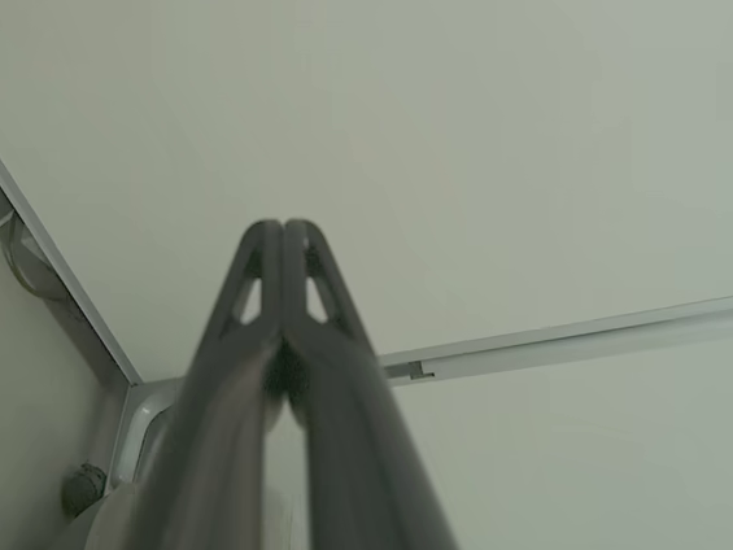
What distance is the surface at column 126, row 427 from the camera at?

91.6 centimeters

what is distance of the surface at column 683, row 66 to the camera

65.4 centimeters

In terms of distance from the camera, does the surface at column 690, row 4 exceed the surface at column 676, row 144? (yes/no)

no

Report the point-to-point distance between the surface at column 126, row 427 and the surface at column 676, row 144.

80.5 centimeters

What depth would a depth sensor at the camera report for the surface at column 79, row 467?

87.5 centimeters

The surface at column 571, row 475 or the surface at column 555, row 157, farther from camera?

the surface at column 571, row 475

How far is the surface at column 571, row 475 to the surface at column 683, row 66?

71.4 centimeters

